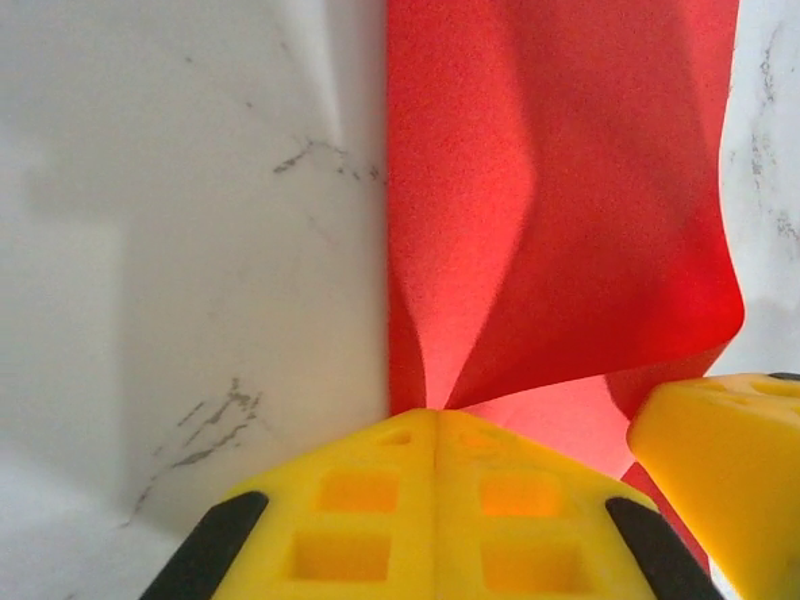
Across and up/down, how far is the red paper at column 557, row 80 from where the TCP is pointing in cm?

2.0 cm to the right / 5.7 cm up

how far is the red paper at column 557, row 80 in front of gripper along the direction its pointing
Give it in cm.

2.8 cm

